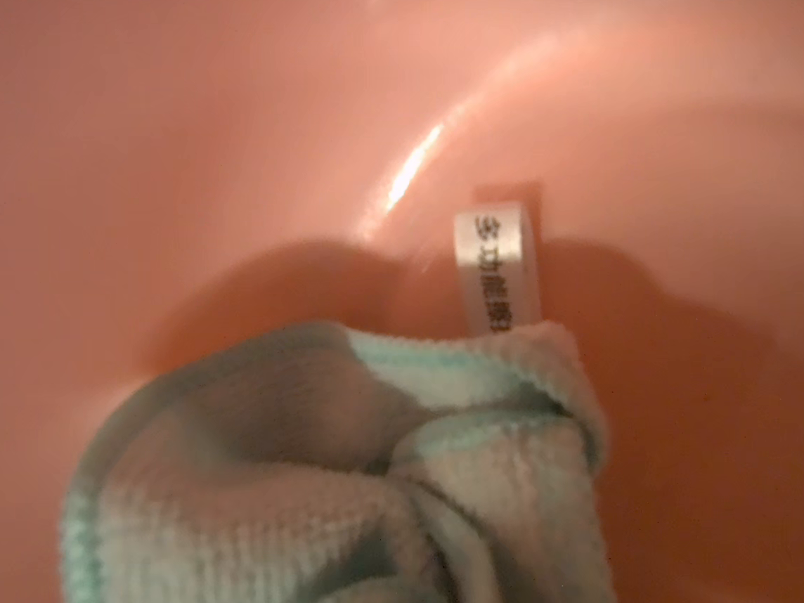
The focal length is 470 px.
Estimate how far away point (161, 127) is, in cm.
7.1
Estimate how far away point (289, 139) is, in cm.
7.5
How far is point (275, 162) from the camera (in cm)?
7.6
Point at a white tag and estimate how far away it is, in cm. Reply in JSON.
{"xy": [497, 270], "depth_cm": 7.9}
